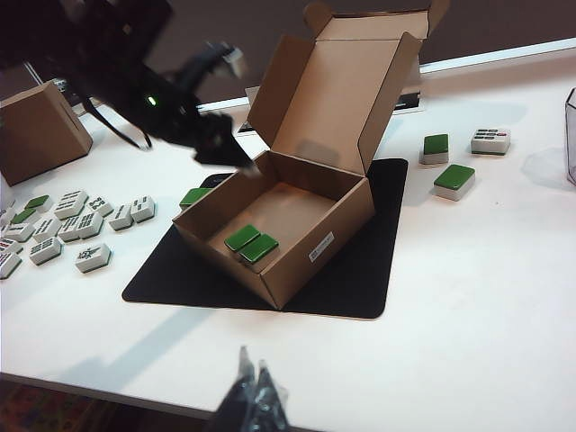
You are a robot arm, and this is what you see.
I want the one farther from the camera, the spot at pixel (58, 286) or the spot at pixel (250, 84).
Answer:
The spot at pixel (250, 84) is more distant.
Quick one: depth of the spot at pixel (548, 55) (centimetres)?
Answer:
Around 72.5 centimetres.
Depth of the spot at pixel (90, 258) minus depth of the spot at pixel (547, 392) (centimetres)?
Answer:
It's 30.8 centimetres deeper.
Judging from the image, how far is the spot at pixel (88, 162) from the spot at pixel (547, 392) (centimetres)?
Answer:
Roughly 101.0 centimetres in a straight line.
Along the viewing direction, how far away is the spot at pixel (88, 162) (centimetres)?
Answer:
Somewhere near 100.1 centimetres.
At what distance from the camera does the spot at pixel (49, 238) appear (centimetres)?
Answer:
The spot at pixel (49, 238) sits about 71.3 centimetres away.
